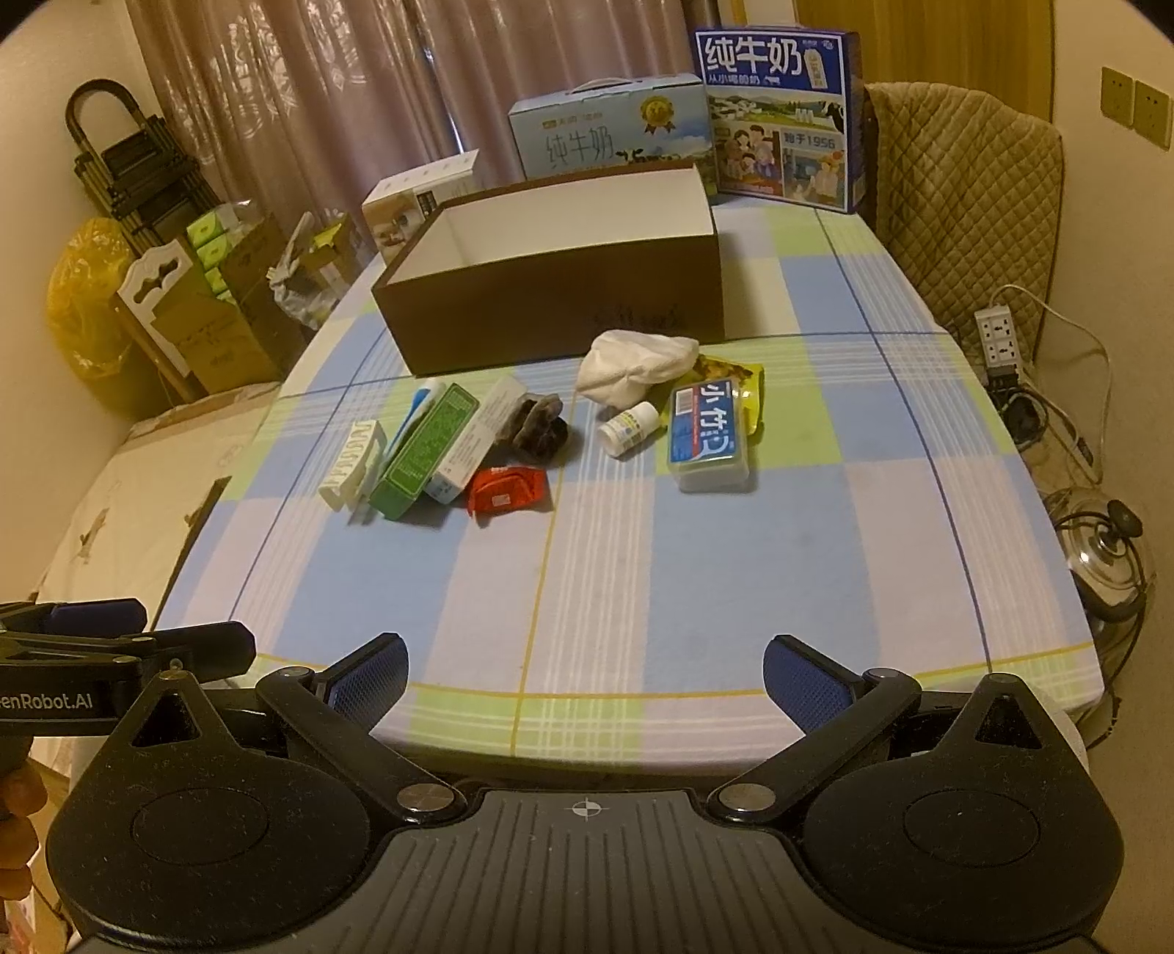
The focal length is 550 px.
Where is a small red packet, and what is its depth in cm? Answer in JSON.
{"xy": [499, 488], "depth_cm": 41.7}
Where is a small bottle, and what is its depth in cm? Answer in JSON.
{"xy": [629, 428], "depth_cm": 42.9}
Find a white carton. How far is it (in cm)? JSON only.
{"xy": [458, 465], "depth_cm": 42.3}
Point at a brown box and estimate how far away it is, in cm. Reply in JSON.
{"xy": [515, 273], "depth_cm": 47.3}
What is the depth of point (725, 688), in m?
0.307
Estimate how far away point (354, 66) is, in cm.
117.7
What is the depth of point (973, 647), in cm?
27.7
